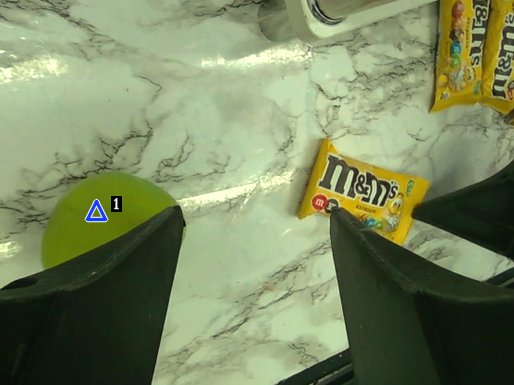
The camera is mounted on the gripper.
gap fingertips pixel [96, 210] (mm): 78
